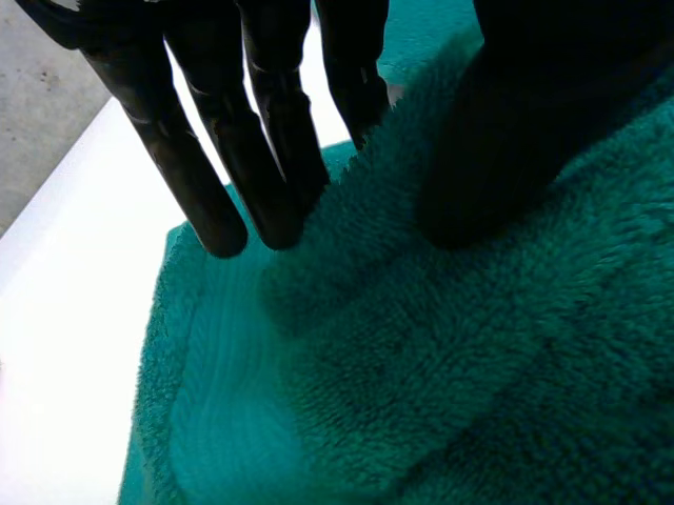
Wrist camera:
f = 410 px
**Estimate the distance between the camera and the spot at pixel (48, 410).
Options: 458 mm | 216 mm | 48 mm | 102 mm**
216 mm

**Is it the spot at pixel (102, 95) or the white table at pixel (53, 368) that's farther from the camera?
Options: the white table at pixel (53, 368) | the spot at pixel (102, 95)**
the spot at pixel (102, 95)

**Straight-line distance, the spot at pixel (75, 200) to the white table at pixel (53, 368)?
Options: 233 mm | 415 mm**
233 mm

**For the log: distance between the spot at pixel (102, 95) and the spot at pixel (75, 317)?
Options: 502 mm | 232 mm**
502 mm

**How far is the spot at pixel (105, 349) located from the spot at pixel (86, 293)?
Options: 189 mm | 70 mm | 115 mm**
70 mm

**From where this photo was taken, how far away is the spot at pixel (105, 349)?
Options: 221 mm | 132 mm**
221 mm

